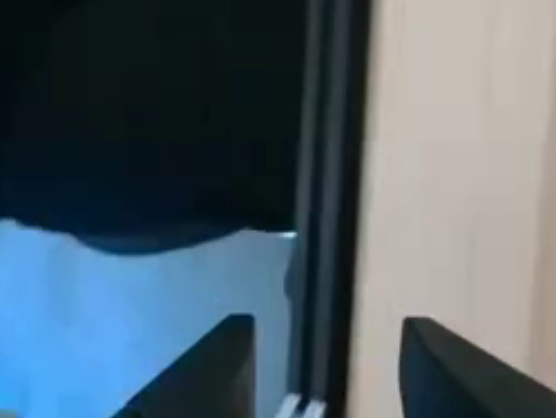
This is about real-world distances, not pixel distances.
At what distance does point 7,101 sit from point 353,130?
0.727ft

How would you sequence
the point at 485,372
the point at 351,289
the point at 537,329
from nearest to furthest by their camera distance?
the point at 485,372, the point at 537,329, the point at 351,289

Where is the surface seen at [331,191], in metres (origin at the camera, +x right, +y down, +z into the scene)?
(0.018, -0.006, 0.248)

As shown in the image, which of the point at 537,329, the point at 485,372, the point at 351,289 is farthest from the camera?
the point at 351,289

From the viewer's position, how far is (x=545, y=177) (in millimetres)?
209

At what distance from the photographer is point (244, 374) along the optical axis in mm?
81

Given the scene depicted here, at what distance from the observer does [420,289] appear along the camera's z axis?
0.763 ft

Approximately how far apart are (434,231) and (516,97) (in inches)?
1.87

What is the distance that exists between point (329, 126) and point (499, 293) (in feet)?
0.26

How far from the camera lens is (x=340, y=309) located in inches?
9.78

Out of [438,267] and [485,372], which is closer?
[485,372]

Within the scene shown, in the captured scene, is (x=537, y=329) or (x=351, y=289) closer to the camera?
(x=537, y=329)

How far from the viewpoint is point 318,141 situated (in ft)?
0.82

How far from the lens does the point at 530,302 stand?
0.693 feet

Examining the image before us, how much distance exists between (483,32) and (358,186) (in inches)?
2.49

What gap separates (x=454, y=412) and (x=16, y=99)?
0.35 metres

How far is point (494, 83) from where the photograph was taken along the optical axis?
21.8 centimetres

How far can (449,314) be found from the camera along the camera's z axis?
0.23m

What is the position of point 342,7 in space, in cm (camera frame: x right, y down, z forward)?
(2.2, -6.7, 24.5)

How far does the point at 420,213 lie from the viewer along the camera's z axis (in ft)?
0.76

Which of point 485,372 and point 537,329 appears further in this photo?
point 537,329

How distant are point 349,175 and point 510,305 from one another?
68mm

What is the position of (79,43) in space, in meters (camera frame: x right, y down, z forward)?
(-0.105, -0.087, 0.380)
